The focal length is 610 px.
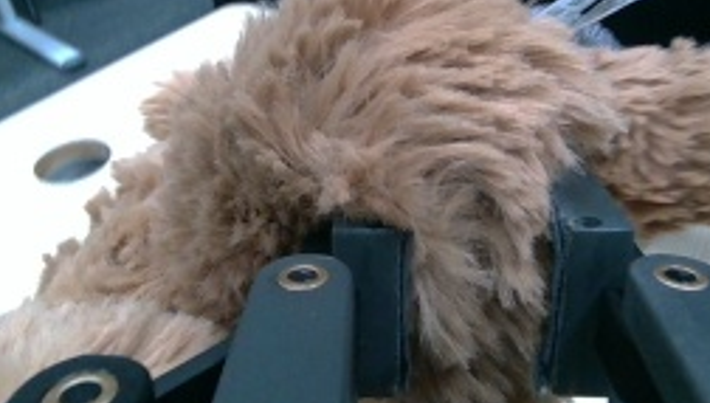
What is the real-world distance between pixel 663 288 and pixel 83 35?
7.119 ft

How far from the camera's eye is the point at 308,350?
6.3 centimetres

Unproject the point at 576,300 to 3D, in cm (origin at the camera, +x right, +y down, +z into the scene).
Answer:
(3.0, 1.3, 8.2)

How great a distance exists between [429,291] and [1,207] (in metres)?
0.392

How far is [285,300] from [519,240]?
34 millimetres

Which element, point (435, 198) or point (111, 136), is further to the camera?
point (111, 136)

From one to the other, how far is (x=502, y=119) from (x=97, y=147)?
0.412m

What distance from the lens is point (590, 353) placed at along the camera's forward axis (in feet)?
0.276

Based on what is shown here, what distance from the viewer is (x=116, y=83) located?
50.8 centimetres

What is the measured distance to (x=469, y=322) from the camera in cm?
8.9

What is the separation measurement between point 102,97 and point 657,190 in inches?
18.28

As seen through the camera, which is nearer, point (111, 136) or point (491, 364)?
point (491, 364)

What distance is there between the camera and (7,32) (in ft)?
6.338

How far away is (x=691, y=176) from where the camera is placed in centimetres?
11.4

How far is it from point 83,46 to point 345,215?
2052 millimetres

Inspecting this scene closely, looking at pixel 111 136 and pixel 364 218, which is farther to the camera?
pixel 111 136

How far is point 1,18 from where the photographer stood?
194.1 centimetres

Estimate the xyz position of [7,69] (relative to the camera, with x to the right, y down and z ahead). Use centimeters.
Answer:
(-100.3, -38.7, 182.7)

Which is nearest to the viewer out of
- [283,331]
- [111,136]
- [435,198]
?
[283,331]

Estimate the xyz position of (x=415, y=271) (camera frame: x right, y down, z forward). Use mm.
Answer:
(9, 10, 87)

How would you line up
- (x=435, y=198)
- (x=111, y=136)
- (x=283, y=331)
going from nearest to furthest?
1. (x=283, y=331)
2. (x=435, y=198)
3. (x=111, y=136)

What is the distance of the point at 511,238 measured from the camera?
85mm

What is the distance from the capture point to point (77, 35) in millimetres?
1973
